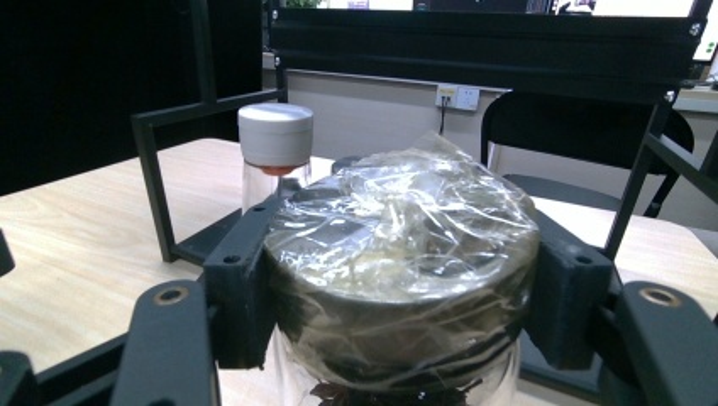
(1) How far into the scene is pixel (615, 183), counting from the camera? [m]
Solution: 1.454 m
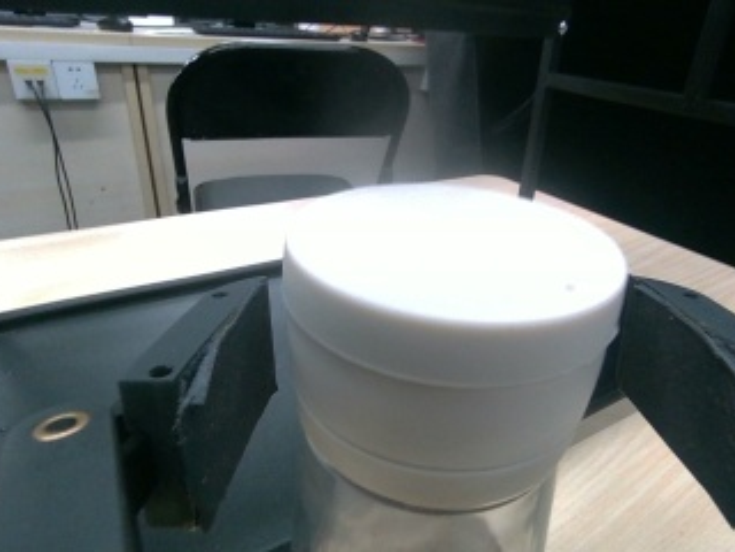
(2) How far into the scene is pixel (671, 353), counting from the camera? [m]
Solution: 0.082 m
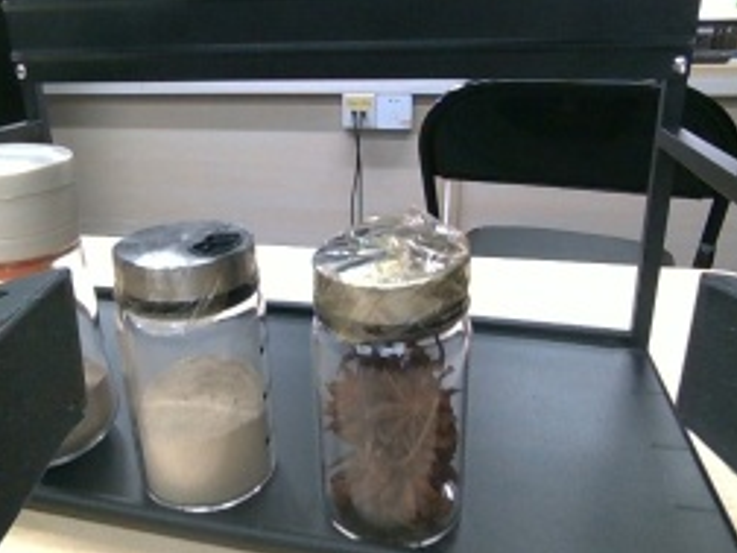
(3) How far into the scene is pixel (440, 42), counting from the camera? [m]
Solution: 0.341 m
